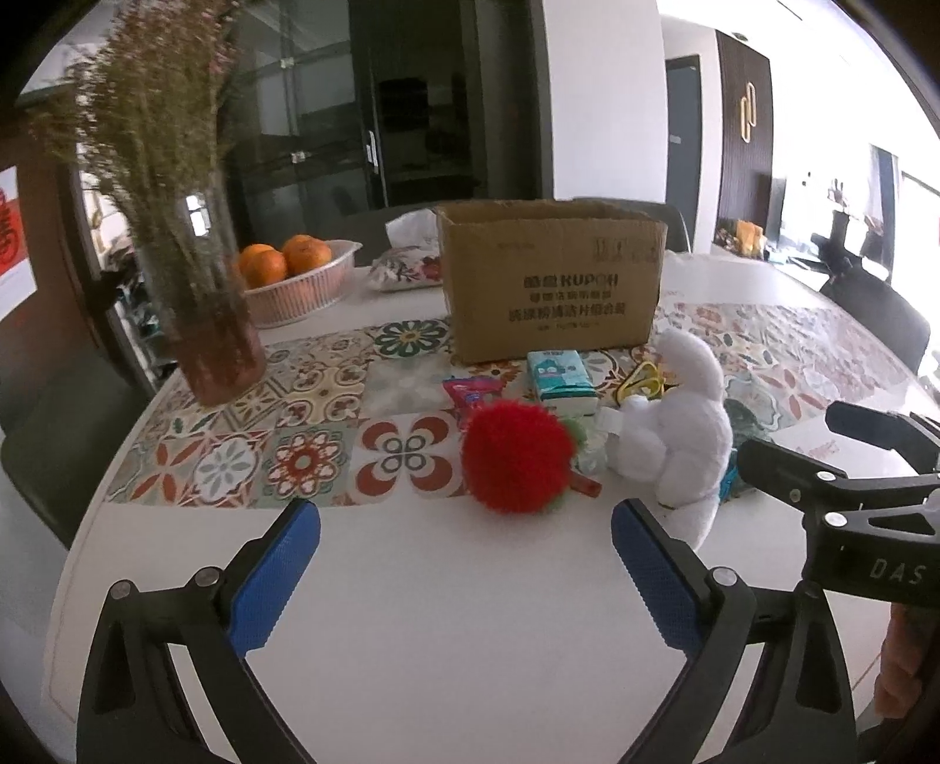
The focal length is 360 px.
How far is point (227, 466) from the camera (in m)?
0.294
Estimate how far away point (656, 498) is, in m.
0.239
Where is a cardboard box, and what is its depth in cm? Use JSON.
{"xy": [533, 274], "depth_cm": 32.5}
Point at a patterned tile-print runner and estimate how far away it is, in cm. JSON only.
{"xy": [347, 417], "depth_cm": 33.9}
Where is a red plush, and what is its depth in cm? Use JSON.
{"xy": [517, 452], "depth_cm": 22.0}
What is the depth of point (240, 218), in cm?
134.1
